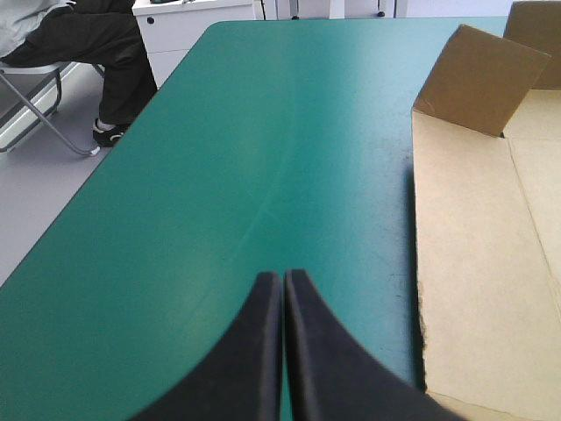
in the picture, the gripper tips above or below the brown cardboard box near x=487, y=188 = Below
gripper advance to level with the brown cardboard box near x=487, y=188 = 9.6 inches
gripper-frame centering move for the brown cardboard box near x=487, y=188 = Right by 7.1 inches / down by 2.3 inches
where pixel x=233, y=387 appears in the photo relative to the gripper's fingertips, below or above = Below
